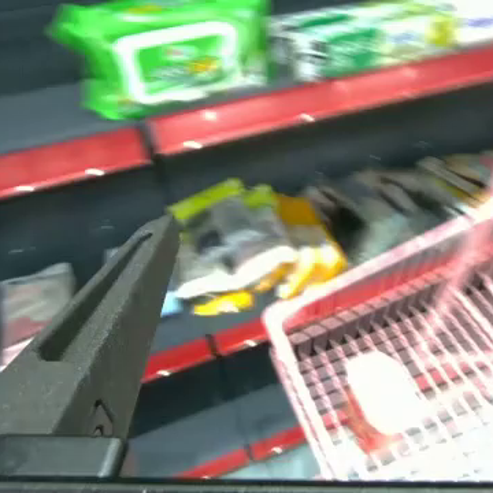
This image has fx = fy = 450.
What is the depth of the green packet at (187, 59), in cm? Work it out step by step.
Actual size ≈ 19.2 cm
Edge pixels: (85, 59), (264, 59)
Size in pixels = 264 - 85 = 179 px
Depth = focal length * actual size / size in pixels = 450 * 19.2 / 179 = 48.3 cm
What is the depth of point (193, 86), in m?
0.50
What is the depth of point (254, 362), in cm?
112.2
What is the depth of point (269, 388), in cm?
114.0
